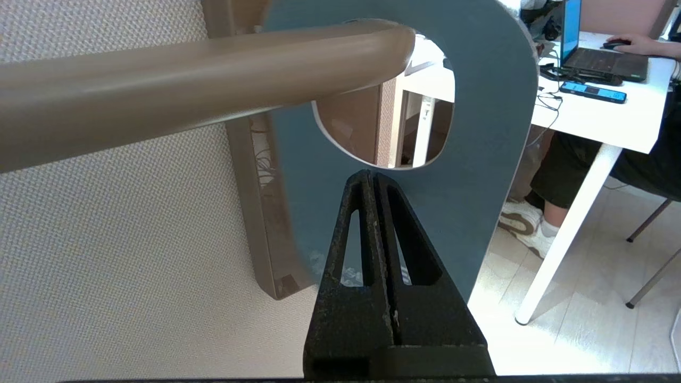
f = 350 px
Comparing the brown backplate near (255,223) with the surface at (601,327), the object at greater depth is the surface at (601,327).
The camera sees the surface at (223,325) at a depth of nine inches.
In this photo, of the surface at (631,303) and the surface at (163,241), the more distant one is the surface at (631,303).
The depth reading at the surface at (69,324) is six inches.
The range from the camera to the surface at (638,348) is forty-three inches.
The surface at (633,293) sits forty-nine inches from the camera.
